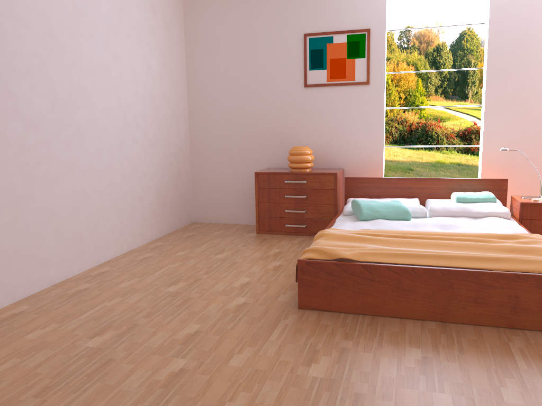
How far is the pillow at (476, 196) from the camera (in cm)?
399.1
